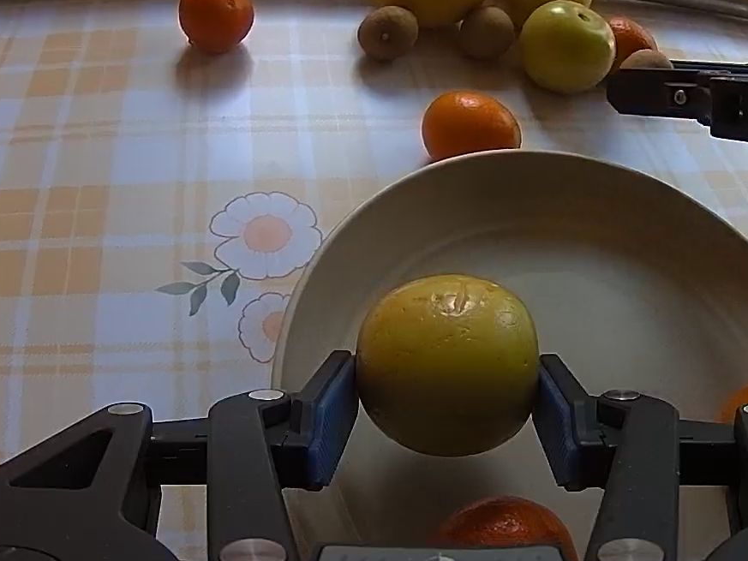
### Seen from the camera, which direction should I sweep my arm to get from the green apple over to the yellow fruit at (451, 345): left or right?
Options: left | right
left

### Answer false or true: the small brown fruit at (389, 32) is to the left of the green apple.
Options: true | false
true

